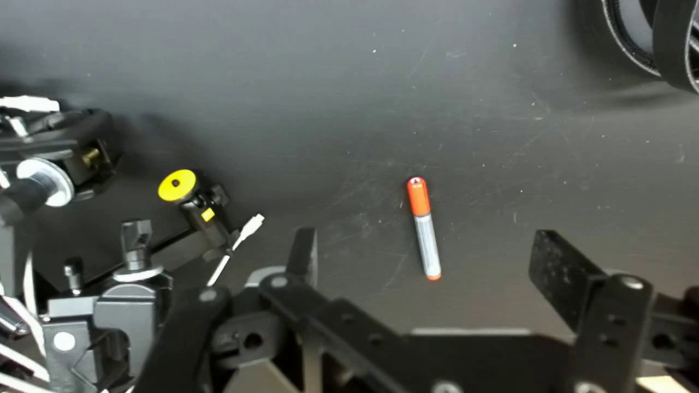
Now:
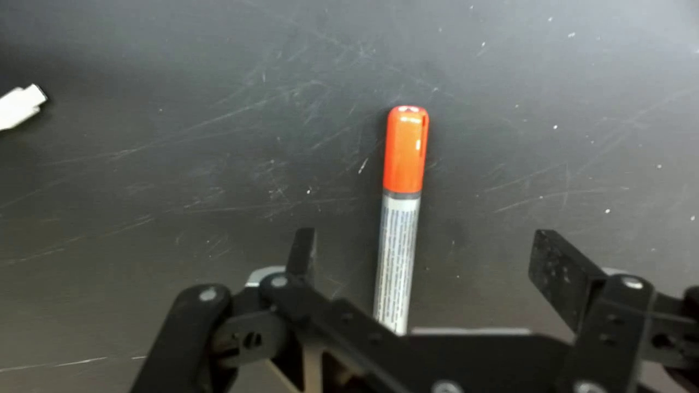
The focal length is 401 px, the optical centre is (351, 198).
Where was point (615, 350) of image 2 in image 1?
on the gripper
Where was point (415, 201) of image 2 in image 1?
[428, 215]
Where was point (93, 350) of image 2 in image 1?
hidden
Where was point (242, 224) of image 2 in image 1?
[353, 242]
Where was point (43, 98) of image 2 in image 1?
[263, 218]
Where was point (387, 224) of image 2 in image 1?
[418, 229]
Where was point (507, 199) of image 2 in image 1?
[471, 200]
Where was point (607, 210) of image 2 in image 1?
[521, 191]
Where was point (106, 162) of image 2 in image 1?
[290, 233]
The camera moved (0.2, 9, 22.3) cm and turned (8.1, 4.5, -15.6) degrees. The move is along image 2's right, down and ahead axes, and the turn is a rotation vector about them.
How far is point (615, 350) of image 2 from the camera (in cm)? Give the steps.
Same point in image 1: it moves with the camera, so can't triangulate
Estimated depth ≈ 8.2 cm
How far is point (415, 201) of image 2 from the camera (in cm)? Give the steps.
Same point in image 1: (428, 215)
Lens distortion: small
Corrected for the turn = (428, 215) rotated by (-8.1, -4.5, 15.6) degrees = (382, 287)
Parallax in y = 287 - 201 = 86 px
Pixels from centre = 287 - 198 = 89 px
Depth = (focal length × move down - pixels from centre × move ahead) / parallax = (401 × 9 - 89 × 22.3) / 86 = (3609 - 1984.7) / 86 = 1624.3 / 86 = 18.9 cm
